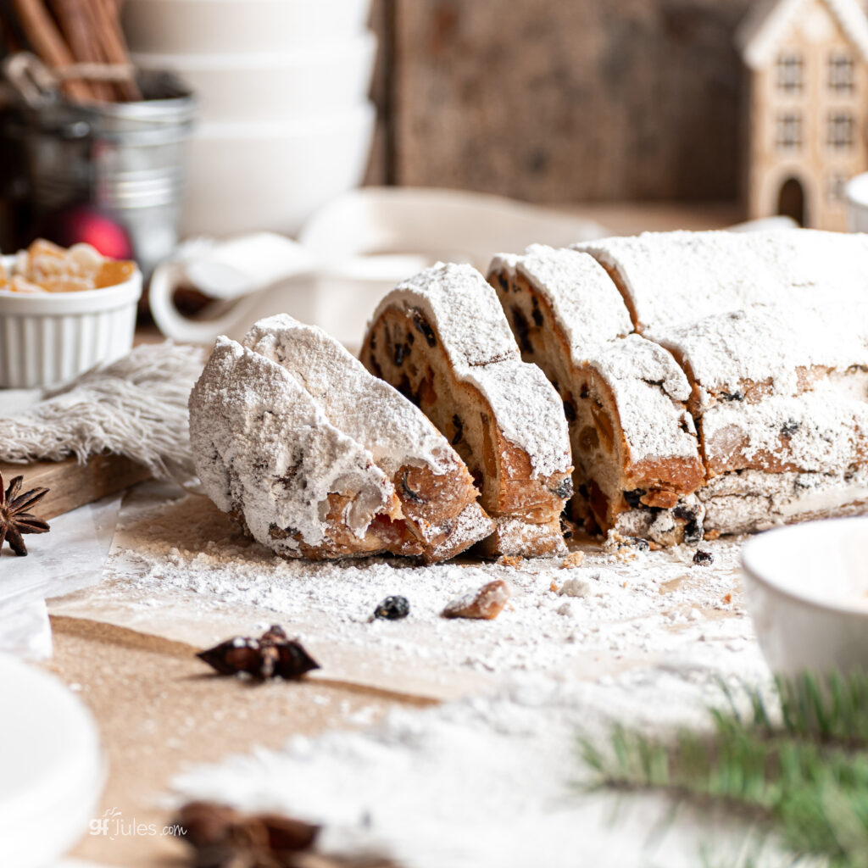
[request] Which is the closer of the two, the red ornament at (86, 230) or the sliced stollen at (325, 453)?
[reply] The nearer one is the sliced stollen.
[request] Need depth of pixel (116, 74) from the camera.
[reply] The depth is 79.7 cm.
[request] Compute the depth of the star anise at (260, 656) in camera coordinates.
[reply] Its depth is about 48.8 cm.
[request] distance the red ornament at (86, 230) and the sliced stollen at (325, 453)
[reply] I'd say 29.5 cm.
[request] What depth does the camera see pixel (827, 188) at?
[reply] That's 90.9 cm.
